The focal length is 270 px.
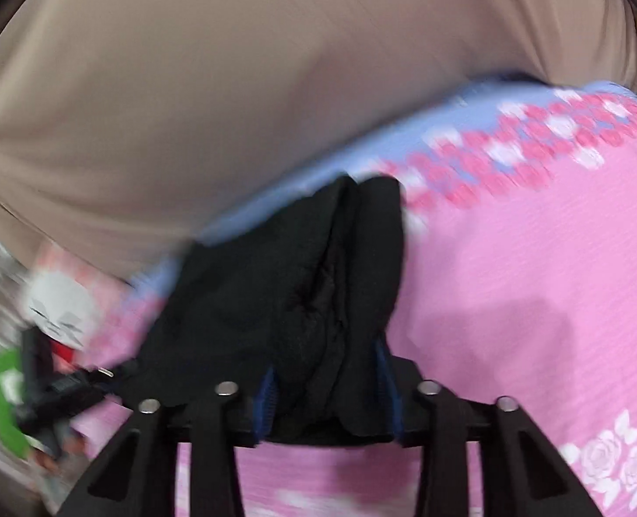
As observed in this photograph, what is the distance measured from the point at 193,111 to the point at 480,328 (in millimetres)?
322

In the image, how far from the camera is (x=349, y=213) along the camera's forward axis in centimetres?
19.4

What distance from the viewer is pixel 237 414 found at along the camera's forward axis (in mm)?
70

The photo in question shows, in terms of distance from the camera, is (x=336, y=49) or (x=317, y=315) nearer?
(x=317, y=315)

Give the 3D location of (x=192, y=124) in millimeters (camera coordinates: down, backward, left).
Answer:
(-152, -253, 143)

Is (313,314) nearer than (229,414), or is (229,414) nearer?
(229,414)

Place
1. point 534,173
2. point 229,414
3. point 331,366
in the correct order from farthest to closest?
1. point 534,173
2. point 331,366
3. point 229,414

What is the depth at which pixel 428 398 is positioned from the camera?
0.068 meters

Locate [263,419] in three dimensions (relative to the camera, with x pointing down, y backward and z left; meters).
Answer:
(0.050, -0.072, 0.018)

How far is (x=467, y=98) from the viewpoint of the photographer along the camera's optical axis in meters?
0.265

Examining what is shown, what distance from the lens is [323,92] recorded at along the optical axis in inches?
9.98

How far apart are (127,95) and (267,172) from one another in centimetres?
21.8

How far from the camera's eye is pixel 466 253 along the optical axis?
0.159m

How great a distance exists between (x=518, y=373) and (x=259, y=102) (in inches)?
12.36

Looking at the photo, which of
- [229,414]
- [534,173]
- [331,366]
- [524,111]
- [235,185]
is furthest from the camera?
[235,185]

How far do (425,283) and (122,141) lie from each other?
36.6 cm

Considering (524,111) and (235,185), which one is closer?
(524,111)

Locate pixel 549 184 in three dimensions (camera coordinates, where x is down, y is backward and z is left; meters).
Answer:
(-0.060, -0.145, -0.177)

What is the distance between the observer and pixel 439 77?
0.253m

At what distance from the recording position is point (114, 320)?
1.931 feet

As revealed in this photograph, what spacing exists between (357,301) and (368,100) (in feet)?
0.807

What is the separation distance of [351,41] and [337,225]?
0.640 feet

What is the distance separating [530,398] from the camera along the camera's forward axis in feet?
0.276
